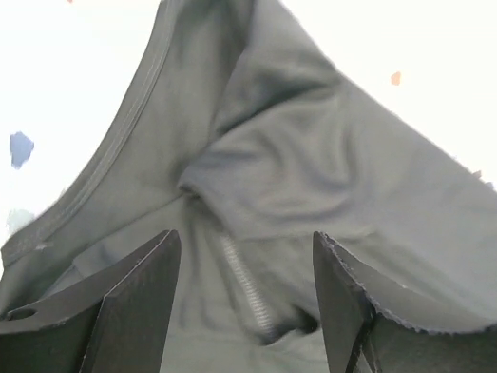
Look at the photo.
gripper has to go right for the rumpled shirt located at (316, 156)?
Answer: Yes.
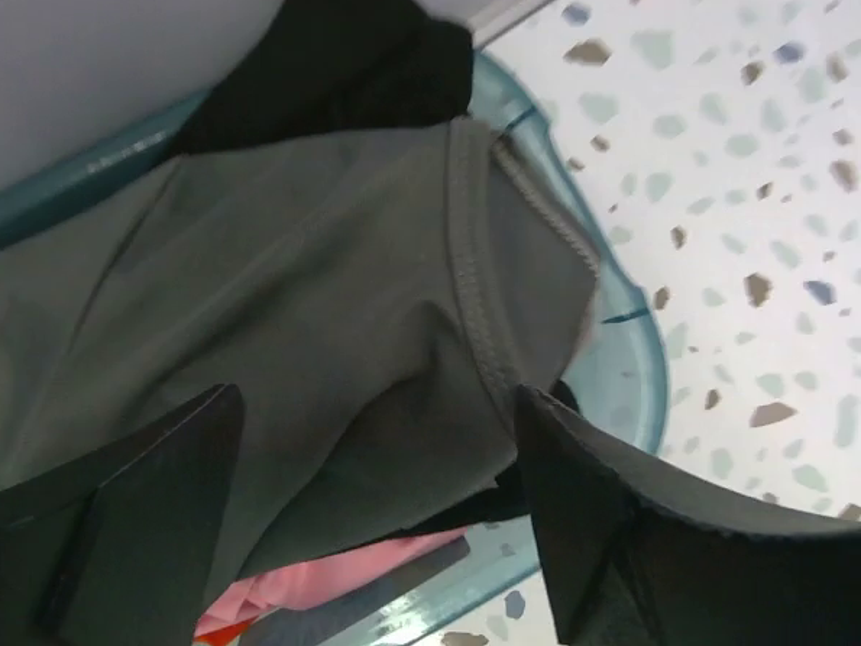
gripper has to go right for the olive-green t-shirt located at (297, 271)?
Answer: No.
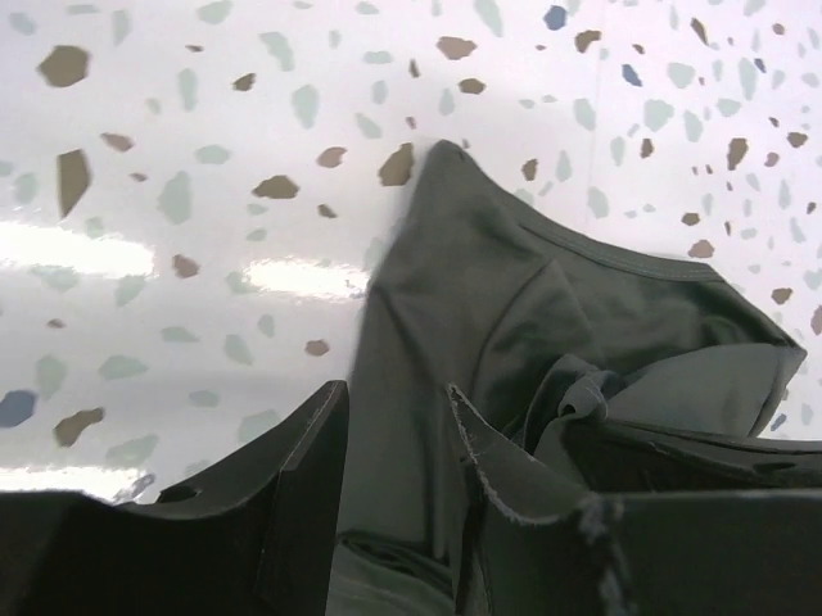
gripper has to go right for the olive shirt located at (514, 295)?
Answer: Yes.
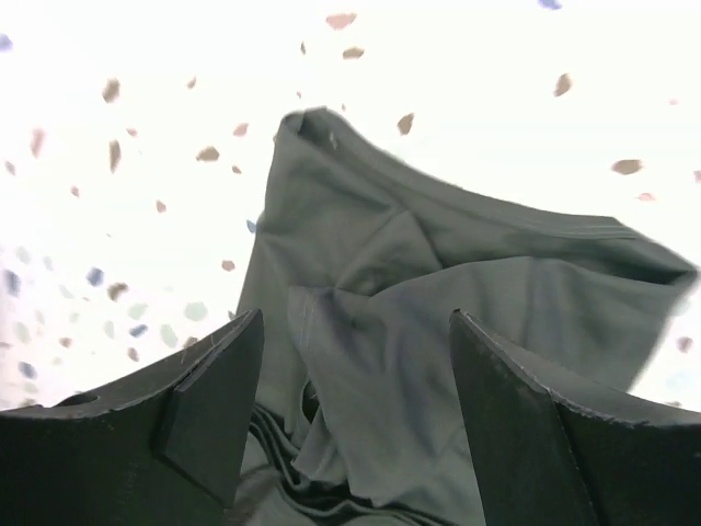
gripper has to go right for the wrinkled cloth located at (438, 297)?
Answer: Yes.
